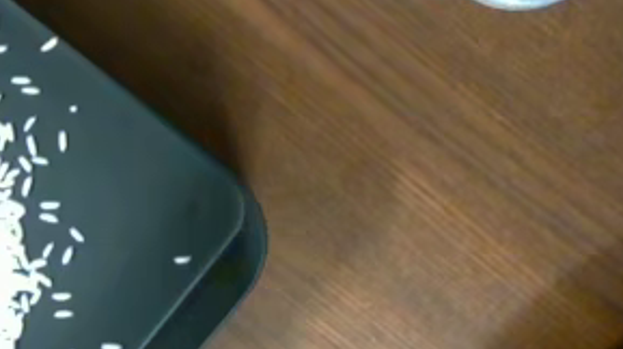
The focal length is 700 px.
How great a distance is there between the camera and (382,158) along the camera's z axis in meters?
0.25

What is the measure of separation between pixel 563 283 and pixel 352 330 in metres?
0.08

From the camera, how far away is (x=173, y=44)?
0.795ft

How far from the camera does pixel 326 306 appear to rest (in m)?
0.26

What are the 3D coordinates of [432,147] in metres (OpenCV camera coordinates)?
(0.043, -0.010, 0.250)

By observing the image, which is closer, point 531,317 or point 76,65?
point 76,65

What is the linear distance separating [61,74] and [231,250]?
0.278 feet

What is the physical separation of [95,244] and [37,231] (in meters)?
0.02

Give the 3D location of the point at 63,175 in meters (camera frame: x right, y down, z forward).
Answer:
(-0.086, 0.000, 0.243)

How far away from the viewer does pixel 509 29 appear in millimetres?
244

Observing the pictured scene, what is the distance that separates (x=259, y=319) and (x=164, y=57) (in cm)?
10.0

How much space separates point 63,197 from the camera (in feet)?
0.80

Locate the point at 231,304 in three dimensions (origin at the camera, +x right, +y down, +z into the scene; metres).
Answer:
(-0.027, 0.044, 0.246)

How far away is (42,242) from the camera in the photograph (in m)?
0.25

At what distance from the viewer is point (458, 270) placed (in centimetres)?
25.7

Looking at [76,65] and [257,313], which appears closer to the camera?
[76,65]

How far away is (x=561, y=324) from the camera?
0.26 metres

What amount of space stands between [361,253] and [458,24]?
3.47 inches

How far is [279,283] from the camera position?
25.6cm

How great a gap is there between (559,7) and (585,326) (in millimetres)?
116
